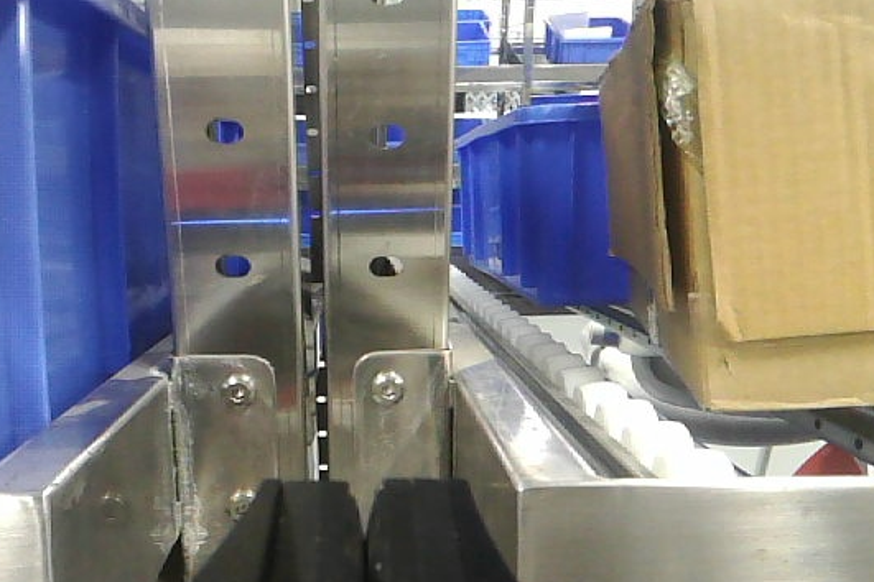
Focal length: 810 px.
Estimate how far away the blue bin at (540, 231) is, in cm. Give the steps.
Actual span ≈ 17.1 cm
Endpoints: (519, 111), (554, 304)
Span in pixels = sqrt((554 - 519)^2 + (304 - 111)^2) = 196 px
Distance from the camera = focal length * actual span / span in pixels = 810 * 17.1 / 196 = 70.7 cm
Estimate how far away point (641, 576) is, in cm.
18.7
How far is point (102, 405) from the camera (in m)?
0.262
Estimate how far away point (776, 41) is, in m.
0.336
